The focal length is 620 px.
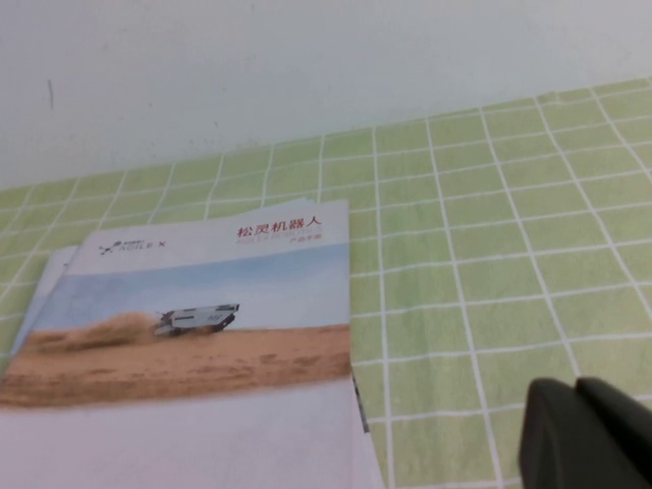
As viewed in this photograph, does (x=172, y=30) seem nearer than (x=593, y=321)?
No

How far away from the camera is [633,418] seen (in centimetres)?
9.8

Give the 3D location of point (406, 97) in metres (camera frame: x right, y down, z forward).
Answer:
(0.077, -0.148, 0.571)

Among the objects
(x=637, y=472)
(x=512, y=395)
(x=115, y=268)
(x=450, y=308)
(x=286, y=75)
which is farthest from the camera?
(x=286, y=75)

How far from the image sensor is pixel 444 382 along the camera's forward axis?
328 mm

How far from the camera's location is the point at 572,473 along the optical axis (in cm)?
8.5

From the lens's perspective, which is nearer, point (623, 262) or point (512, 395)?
point (512, 395)

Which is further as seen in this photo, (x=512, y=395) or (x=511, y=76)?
(x=511, y=76)

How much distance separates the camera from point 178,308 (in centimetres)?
41.5

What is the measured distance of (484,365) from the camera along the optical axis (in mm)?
333

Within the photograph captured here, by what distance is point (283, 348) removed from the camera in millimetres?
366

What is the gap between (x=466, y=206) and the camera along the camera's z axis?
1.495ft

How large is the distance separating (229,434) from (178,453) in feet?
0.089

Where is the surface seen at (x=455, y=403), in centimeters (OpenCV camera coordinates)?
(6.7, 7.5, 31.6)

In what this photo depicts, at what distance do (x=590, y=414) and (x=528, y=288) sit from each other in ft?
0.940

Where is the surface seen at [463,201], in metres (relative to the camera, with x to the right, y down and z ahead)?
(0.104, -0.042, 0.461)

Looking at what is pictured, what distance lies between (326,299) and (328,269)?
3.0 centimetres

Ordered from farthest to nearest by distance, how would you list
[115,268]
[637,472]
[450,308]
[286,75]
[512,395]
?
1. [286,75]
2. [115,268]
3. [450,308]
4. [512,395]
5. [637,472]

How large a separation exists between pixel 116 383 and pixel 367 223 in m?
0.207

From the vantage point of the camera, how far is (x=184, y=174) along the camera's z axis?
58.4 cm

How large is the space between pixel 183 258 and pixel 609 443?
401 mm

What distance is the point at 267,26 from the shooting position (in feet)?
1.746

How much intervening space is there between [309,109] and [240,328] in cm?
26.8
